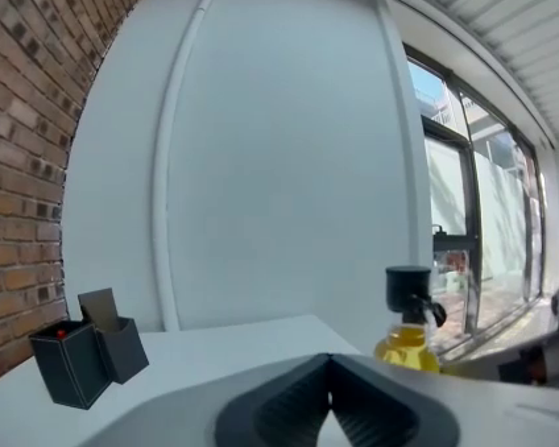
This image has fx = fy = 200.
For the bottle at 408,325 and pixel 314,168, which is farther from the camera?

pixel 314,168

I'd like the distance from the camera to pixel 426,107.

1.074 m

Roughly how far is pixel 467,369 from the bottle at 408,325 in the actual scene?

0.061 m

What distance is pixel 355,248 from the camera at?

0.623 m

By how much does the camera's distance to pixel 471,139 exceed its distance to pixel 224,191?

0.469 m

